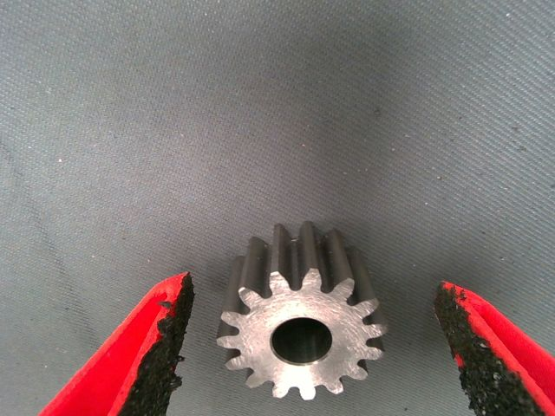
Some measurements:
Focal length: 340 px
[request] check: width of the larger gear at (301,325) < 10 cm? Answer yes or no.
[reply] yes
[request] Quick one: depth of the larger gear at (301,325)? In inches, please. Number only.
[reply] 3.7
